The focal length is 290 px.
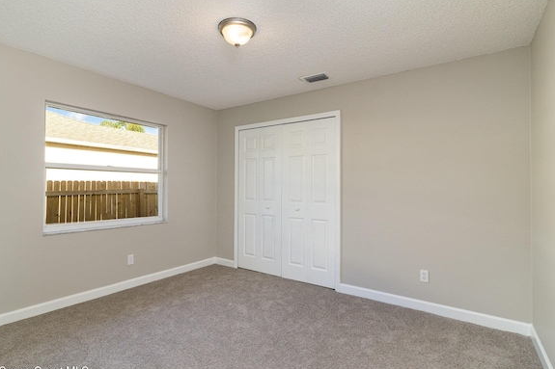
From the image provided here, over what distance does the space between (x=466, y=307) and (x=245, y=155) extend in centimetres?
321

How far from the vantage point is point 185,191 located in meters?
4.16

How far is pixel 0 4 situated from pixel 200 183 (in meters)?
2.84

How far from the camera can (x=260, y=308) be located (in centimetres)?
291

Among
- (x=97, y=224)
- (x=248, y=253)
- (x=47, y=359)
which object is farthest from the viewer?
(x=248, y=253)

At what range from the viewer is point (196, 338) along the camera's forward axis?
2.31m

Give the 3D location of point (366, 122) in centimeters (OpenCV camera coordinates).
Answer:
(102, -71, 333)

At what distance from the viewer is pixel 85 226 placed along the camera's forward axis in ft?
10.3

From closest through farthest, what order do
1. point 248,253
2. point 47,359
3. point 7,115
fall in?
1. point 47,359
2. point 7,115
3. point 248,253

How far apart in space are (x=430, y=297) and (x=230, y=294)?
210 cm

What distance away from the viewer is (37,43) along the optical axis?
8.14 ft

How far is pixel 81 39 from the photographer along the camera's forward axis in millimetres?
2415

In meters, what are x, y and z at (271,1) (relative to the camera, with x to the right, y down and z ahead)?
(-0.04, -1.25, 1.95)

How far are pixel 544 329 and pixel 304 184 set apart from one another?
251 centimetres

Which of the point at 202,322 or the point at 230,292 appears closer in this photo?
the point at 202,322

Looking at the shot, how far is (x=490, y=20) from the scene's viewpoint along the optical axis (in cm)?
218

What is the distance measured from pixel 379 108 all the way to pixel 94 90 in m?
3.18

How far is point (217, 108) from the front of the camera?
457cm

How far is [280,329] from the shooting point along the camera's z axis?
8.18ft

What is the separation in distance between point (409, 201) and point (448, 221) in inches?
15.3

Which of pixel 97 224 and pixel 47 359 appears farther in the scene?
pixel 97 224

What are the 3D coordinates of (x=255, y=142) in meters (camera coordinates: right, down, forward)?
(-0.34, -0.63, 4.26)
